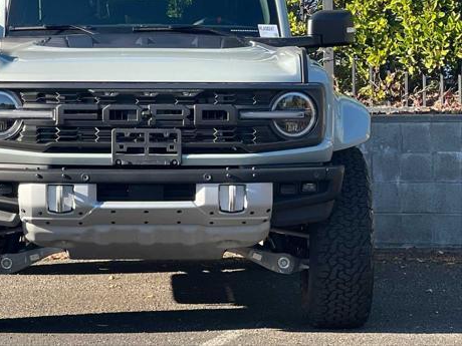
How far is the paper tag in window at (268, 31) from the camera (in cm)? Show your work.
Opposite edges: (258, 30), (278, 30)
Real size ≈ 11.8 cm
Size in pixels = 278 - 258 = 20 px
Focal length ≈ 1670 px
Depth = focal length · real size / size in pixels = 1670 · 11.8 / 20 = 985.3 cm
